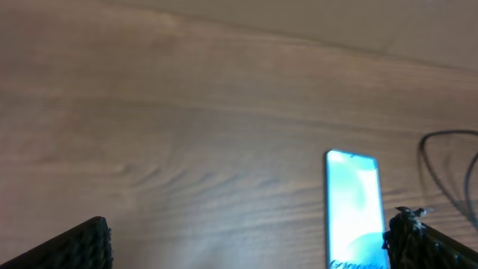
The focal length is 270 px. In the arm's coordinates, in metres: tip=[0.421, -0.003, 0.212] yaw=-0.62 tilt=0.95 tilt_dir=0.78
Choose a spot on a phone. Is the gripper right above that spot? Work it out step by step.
Phone: pixel (357, 261)
Going straight down, the gripper lands at: (193, 260)
Offset right in the image ≈ 0.188 m
Offset up in the image ≈ 0.000 m
Image right, in the arm's axes = (cos(yaw), sin(yaw)) = (cos(-0.62), sin(-0.62)) = (0.814, -0.581)
Image up, in the arm's axes = (-sin(yaw), cos(yaw)) = (0.581, 0.814)
Move = offset right × image right + offset up × image up = 0.188 × (0.814, -0.581) + 0.000 × (0.581, 0.814) = (0.153, -0.109) m
New position = tip + move = (0.421, -0.003) + (0.153, -0.109) = (0.574, -0.112) m
Length of the move = √(0.153² + (-0.109)²) = 0.188 m
Lined up (within 0.02 m)? 0.188 ≥ 0.02, so no
